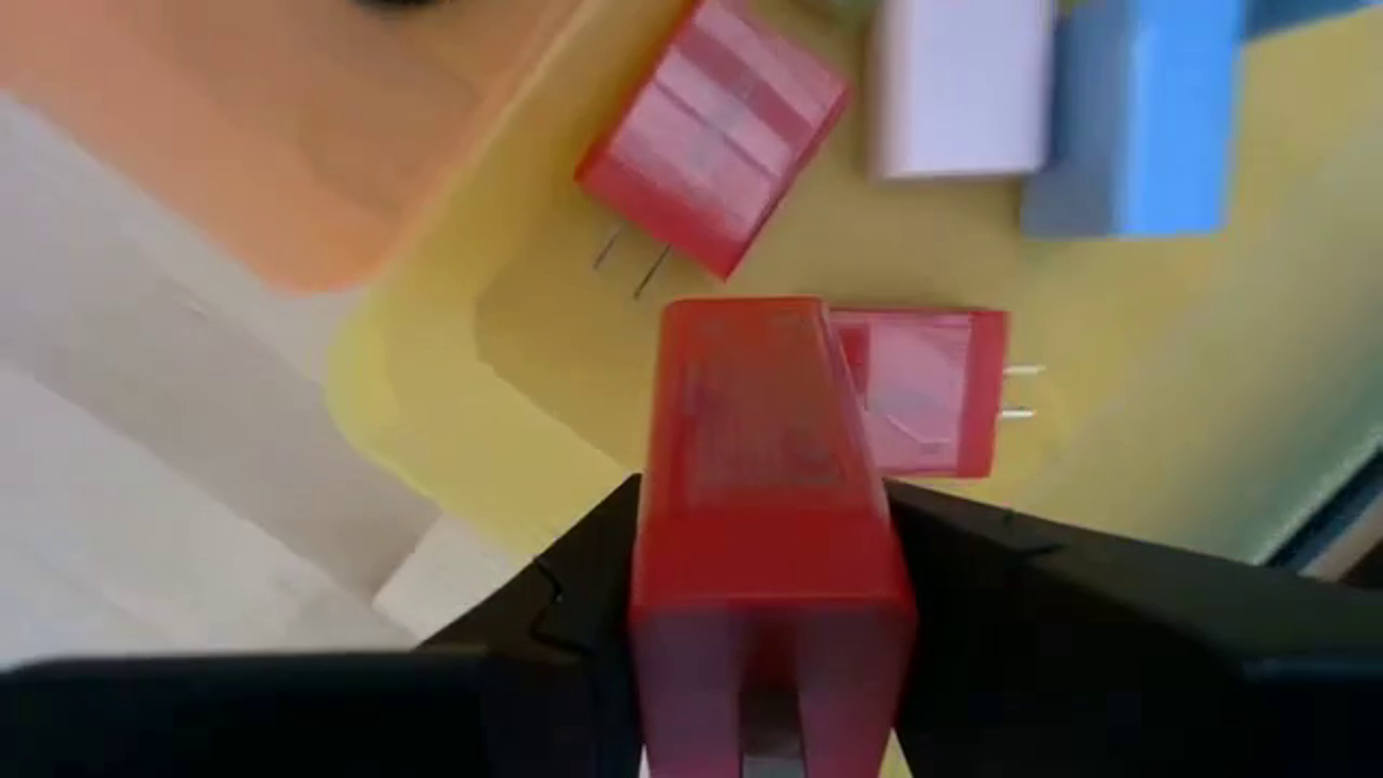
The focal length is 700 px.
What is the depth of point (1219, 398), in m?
0.221
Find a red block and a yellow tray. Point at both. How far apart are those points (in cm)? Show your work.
Red block: at (770, 604), depth ≈ 6.5 cm
Yellow tray: at (1202, 338), depth ≈ 21.6 cm
Offset in the image plane ≈ 15.6 cm
Depth offset = 21.6 - 6.5 = 15.1 cm
Distance = sqrt(offset in the image plane^2 + depth offset^2) = sqrt(15.6^2 + 15.1^2) = 21.7 cm
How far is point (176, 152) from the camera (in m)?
0.186
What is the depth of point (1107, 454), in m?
0.223
